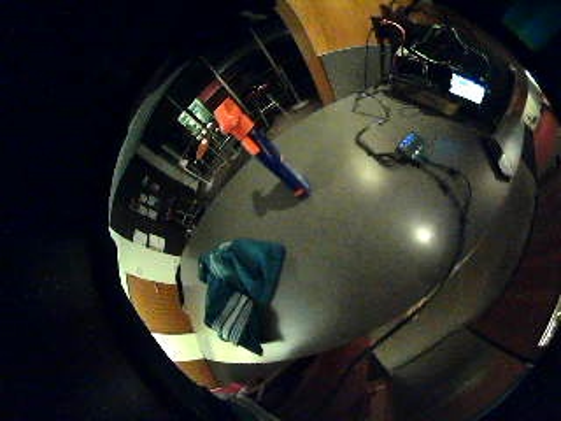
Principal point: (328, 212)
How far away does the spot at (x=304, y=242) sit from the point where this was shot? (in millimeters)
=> 272 mm.
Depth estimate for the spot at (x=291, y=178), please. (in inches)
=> 9.8 in.
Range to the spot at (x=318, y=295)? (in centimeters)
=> 22.3 cm.
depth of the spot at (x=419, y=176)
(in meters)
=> 0.245 m.
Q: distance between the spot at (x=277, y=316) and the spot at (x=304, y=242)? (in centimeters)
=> 16.5 cm.
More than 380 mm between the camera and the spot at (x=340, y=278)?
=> No.
